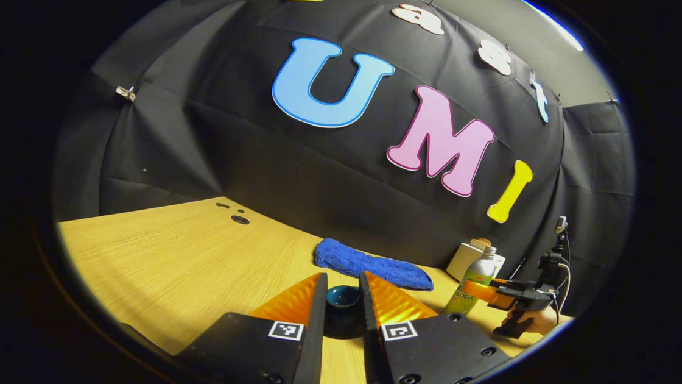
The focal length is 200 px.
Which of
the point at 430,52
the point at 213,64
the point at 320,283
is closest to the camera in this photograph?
the point at 320,283

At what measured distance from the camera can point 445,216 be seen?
58.1 centimetres

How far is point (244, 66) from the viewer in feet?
1.421

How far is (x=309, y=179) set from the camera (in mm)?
551

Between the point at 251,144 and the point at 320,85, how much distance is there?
0.283m

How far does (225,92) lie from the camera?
1.483ft

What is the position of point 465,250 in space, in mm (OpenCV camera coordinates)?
(457, 249, 582)

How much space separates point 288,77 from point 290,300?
592mm

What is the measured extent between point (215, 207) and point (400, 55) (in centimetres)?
81.9

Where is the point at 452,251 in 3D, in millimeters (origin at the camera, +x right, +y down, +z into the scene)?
(417, 257, 617)

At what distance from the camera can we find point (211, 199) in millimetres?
542

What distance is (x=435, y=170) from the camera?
0.543 m

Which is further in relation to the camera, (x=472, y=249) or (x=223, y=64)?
(x=472, y=249)

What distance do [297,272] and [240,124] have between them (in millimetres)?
482

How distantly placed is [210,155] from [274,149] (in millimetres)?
228

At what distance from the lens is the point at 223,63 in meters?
0.419

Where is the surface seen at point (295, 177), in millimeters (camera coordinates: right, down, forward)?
(-133, -49, 550)

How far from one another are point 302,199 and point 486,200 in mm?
638

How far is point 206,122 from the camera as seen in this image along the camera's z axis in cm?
47.3

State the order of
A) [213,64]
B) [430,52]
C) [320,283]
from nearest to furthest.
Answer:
[320,283], [213,64], [430,52]

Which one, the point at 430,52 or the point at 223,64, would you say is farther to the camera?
the point at 430,52

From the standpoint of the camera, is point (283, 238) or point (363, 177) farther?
point (363, 177)

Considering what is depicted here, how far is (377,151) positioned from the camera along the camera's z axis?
536 millimetres
